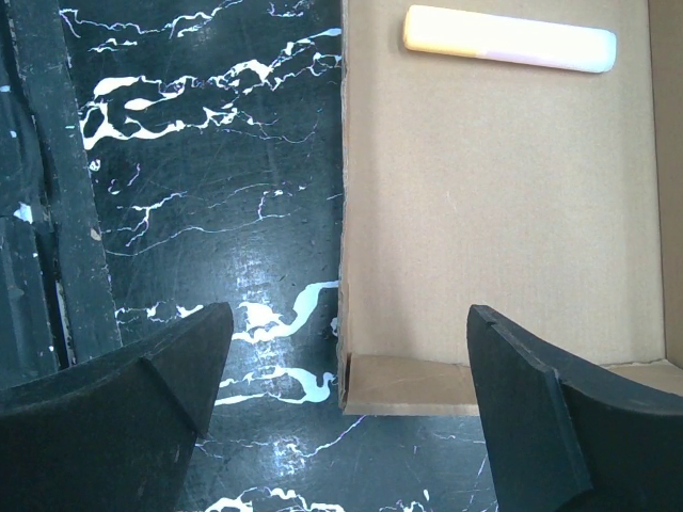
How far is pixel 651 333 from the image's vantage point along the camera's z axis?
0.809 ft

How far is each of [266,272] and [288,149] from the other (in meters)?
0.071

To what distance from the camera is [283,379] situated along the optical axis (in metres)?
0.257

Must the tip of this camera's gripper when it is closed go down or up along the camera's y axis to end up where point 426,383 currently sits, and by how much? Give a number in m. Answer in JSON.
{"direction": "down", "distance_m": 0.041}

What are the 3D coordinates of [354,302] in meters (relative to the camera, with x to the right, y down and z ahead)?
(0.008, 0.026, 0.256)

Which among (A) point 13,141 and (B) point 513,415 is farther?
(A) point 13,141

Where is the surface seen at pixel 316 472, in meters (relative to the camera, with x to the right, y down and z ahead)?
(-0.013, 0.119, 0.253)

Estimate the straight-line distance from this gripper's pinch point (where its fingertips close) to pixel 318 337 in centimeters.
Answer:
11.3

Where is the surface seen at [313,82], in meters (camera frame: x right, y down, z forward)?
(-0.016, -0.100, 0.269)

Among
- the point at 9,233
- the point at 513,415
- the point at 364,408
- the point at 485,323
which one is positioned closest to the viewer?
the point at 513,415

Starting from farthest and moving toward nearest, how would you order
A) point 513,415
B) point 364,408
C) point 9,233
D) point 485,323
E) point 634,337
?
point 9,233, point 634,337, point 364,408, point 485,323, point 513,415

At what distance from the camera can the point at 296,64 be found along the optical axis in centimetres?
27.0

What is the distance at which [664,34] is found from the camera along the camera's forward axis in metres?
0.247

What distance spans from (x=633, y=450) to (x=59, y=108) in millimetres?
319

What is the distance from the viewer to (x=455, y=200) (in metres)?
0.258

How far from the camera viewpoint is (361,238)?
0.259 m

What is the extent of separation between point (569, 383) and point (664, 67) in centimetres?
25.5

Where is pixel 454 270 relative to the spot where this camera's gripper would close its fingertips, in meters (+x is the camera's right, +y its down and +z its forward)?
(0.061, -0.011, 0.106)

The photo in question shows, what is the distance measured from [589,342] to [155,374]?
0.766 feet

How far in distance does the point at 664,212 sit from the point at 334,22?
8.54 inches

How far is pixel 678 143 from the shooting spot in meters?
0.236

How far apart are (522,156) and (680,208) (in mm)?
87

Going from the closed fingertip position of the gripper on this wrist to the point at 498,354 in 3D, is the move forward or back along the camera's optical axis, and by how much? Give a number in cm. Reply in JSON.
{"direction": "back", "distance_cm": 3.7}

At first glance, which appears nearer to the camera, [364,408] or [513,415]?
[513,415]

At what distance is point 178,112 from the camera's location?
10.69 inches

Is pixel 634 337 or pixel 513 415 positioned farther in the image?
pixel 634 337

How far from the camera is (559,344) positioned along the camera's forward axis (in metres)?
0.249
